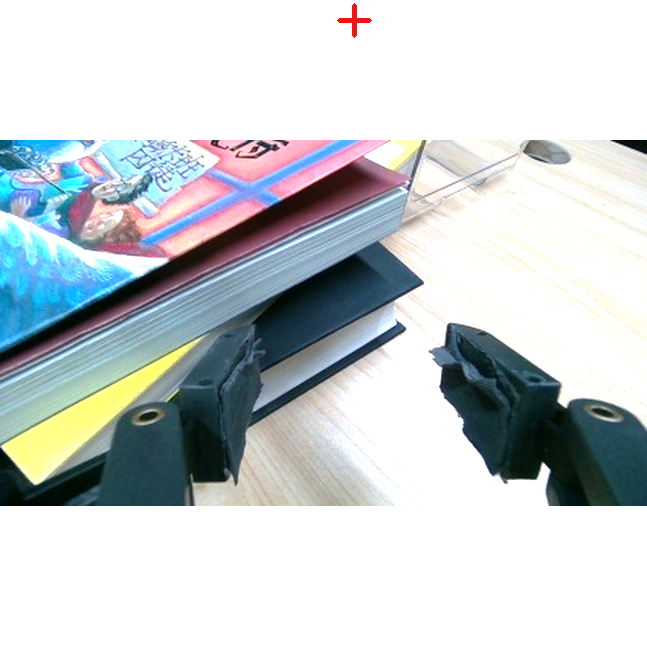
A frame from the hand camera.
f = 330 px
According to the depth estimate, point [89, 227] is 9 centimeters from the camera.
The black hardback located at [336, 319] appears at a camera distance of 13 centimeters.
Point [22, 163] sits 12 centimeters from the camera.
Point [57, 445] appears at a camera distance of 8 centimeters.
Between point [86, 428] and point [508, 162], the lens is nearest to point [86, 428].
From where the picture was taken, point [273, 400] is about 15 centimeters away.
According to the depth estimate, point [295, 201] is 11 centimeters from the camera.
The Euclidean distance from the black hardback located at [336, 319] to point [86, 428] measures 9 centimeters.
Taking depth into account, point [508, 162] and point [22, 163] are 34 centimeters apart.
